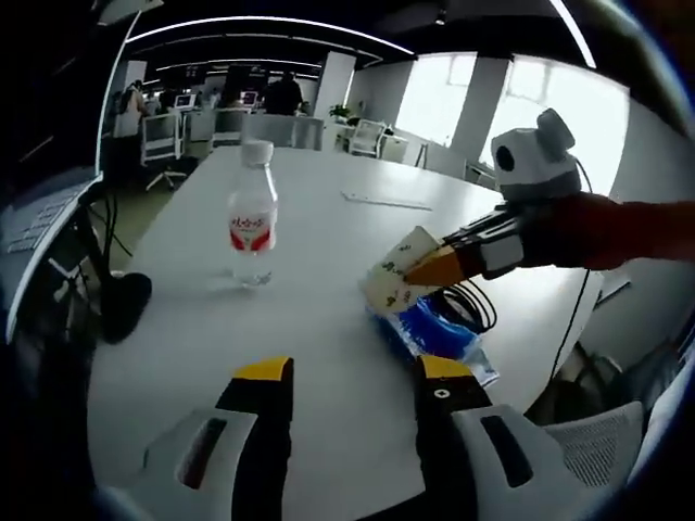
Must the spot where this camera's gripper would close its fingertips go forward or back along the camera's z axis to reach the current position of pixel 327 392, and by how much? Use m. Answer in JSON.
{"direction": "forward", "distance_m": 0.066}

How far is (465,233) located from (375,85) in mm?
6092

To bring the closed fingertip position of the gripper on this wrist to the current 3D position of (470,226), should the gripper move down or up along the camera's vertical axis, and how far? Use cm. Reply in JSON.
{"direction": "up", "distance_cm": 8.0}

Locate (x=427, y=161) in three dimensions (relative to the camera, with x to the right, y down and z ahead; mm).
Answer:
(532, -713, 1520)

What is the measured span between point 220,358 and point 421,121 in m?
4.35

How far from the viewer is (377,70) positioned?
4.34 m

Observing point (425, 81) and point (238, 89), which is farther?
point (425, 81)

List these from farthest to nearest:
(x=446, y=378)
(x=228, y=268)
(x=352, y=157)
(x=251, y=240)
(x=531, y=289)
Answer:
1. (x=352, y=157)
2. (x=531, y=289)
3. (x=228, y=268)
4. (x=251, y=240)
5. (x=446, y=378)

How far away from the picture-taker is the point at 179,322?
19.5cm

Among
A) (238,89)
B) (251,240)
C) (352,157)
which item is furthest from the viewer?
(238,89)

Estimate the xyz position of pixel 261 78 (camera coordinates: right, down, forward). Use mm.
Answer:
(-1296, -2487, 2247)

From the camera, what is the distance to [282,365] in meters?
0.10

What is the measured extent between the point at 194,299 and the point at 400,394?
0.851 ft

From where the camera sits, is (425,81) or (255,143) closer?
(255,143)

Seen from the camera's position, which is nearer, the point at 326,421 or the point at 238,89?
the point at 326,421

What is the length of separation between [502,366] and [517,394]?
0.170 feet

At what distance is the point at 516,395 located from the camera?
0.21 m

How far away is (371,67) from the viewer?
178.35 inches

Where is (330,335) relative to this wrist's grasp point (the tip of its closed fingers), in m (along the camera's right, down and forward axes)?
(-0.025, 0.037, 0.122)

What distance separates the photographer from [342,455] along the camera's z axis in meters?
0.14

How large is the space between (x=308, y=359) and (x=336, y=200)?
1.368 feet

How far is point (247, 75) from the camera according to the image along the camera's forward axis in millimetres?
2134

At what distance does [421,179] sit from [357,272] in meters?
0.83

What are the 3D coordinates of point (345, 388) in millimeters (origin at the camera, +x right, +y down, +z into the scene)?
(-9, 127, 199)

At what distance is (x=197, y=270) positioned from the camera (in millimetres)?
263

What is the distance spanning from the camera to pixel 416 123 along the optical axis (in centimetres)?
356.6

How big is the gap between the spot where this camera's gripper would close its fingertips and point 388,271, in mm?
93
